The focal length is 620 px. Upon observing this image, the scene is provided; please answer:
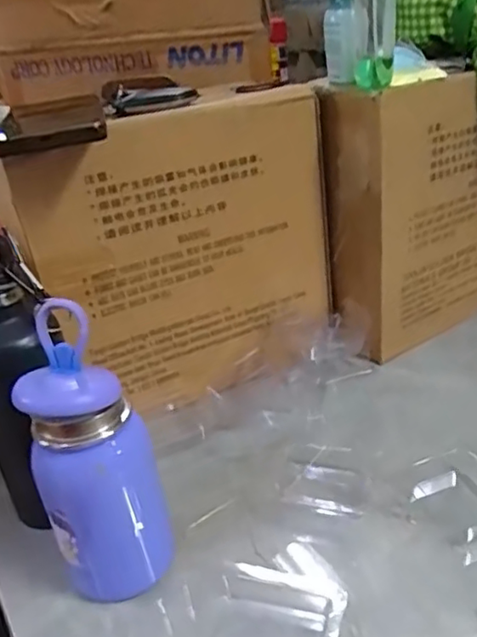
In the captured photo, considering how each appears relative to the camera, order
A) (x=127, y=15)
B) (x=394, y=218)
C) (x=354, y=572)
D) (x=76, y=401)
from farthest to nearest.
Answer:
(x=127, y=15)
(x=394, y=218)
(x=354, y=572)
(x=76, y=401)

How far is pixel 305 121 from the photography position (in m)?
0.581

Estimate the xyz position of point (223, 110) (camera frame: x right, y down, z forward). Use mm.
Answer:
(-12, -182, 562)

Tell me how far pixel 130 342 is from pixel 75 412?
0.757 ft

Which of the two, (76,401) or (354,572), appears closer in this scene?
(76,401)

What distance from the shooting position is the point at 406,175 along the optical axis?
586 mm

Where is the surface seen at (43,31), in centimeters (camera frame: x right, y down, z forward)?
(-23.5, -34.8, 80.6)

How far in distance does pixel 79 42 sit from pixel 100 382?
54.7 centimetres

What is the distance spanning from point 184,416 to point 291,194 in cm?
24.5

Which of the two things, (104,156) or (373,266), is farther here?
(373,266)

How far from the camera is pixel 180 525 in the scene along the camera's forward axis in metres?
0.487

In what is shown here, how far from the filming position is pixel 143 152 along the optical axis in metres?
0.535

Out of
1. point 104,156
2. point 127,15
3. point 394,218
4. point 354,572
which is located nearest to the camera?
point 354,572

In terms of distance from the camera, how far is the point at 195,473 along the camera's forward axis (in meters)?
0.544

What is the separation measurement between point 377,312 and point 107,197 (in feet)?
0.951

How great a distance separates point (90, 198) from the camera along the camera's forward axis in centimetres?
53.0

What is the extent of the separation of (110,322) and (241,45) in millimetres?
390

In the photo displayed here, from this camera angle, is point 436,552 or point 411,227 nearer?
point 436,552

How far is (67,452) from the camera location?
0.378m

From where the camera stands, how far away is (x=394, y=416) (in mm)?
583

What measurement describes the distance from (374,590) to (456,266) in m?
0.395

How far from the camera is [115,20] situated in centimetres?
75.6

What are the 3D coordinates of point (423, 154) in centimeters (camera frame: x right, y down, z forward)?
(17.7, -15.6, 58.8)
